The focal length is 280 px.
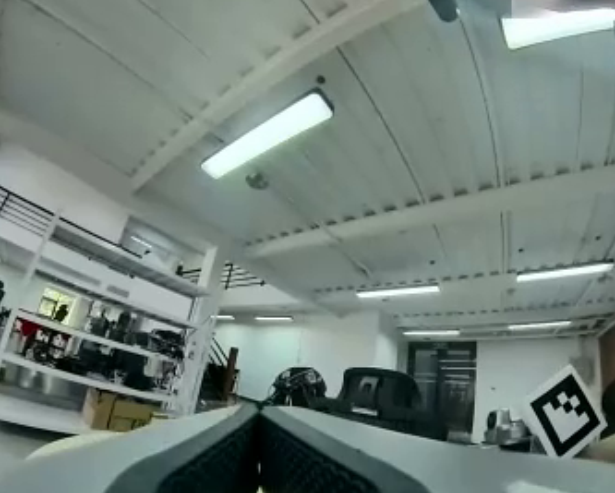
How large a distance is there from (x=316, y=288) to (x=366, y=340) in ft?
4.697

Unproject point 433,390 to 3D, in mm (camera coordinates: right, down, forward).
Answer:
(3191, 3435, 6231)

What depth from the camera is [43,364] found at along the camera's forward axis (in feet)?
4.959

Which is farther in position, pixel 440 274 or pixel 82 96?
pixel 440 274

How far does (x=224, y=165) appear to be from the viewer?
6.869 feet

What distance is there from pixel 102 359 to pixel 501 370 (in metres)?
8.260

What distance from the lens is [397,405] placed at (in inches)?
34.62

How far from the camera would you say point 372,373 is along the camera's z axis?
3.137 ft

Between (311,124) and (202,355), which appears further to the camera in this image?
(202,355)

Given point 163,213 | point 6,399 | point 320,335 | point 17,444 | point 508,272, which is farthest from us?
point 320,335

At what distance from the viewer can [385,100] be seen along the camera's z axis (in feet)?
6.197

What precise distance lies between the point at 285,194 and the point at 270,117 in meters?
1.322

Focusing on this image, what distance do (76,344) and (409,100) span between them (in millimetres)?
5917

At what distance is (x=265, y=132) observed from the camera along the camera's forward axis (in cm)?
177.9

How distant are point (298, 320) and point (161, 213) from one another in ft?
12.591

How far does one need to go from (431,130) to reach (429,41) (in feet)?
2.297

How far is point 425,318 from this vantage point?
19.229 ft

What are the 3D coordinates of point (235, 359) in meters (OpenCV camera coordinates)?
(-1.561, 2.530, 5.760)

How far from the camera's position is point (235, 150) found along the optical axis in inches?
76.59

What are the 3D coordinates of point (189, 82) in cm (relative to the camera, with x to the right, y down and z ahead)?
(-83.0, -125.3, 181.4)

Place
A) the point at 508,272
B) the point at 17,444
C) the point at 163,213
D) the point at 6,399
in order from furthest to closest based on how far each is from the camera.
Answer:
the point at 508,272 > the point at 163,213 > the point at 6,399 > the point at 17,444

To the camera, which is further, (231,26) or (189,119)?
(189,119)

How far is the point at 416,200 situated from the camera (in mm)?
2807
